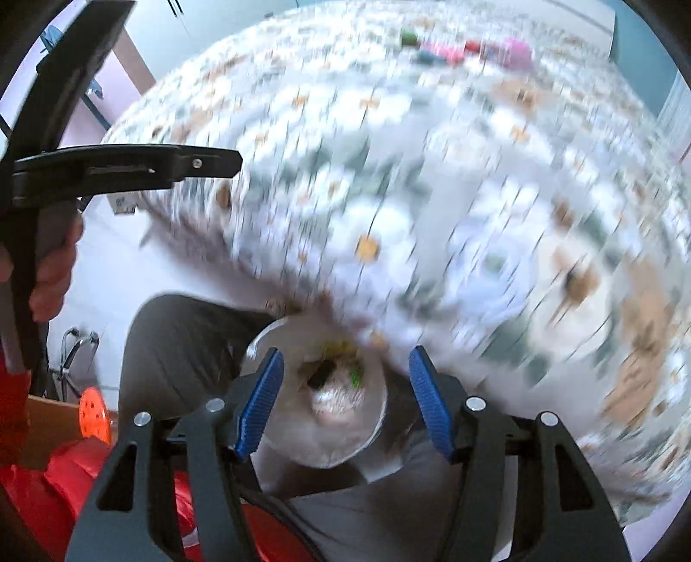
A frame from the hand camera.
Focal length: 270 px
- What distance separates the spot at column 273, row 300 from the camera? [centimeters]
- about 73 centimeters
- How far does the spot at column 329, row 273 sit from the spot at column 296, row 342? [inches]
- about 13 inches
